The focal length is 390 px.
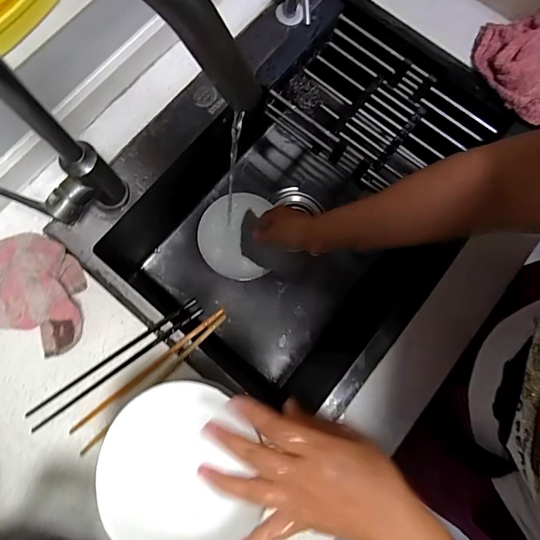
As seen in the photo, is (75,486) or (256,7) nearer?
(75,486)

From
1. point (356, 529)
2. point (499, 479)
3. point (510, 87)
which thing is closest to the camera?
point (356, 529)

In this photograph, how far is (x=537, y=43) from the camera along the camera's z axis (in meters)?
0.549

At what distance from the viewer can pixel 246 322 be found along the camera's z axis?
0.691 metres

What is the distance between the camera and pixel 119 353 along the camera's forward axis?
0.478 m

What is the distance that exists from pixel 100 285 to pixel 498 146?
1.516 ft

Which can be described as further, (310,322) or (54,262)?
(310,322)

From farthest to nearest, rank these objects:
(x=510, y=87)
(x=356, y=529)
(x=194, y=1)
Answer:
(x=510, y=87) → (x=356, y=529) → (x=194, y=1)

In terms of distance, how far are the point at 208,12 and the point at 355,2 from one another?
517 millimetres

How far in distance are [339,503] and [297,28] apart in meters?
0.582

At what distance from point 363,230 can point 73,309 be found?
352mm

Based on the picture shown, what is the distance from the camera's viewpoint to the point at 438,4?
1.921ft

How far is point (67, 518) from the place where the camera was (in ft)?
1.441

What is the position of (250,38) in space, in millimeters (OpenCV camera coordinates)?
(-30, -343, 552)

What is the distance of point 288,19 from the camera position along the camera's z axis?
1.831 feet

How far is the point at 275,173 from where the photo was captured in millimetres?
828

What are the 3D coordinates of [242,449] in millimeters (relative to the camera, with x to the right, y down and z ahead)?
(-23, 135, 312)

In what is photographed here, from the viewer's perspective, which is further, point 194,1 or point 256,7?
point 256,7

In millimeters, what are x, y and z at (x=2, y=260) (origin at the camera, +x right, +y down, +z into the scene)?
(-339, -12, 470)

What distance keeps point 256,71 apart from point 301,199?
0.259 m

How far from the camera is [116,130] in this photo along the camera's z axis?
0.519m

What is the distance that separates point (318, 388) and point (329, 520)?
394 millimetres

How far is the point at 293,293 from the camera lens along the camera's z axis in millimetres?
714
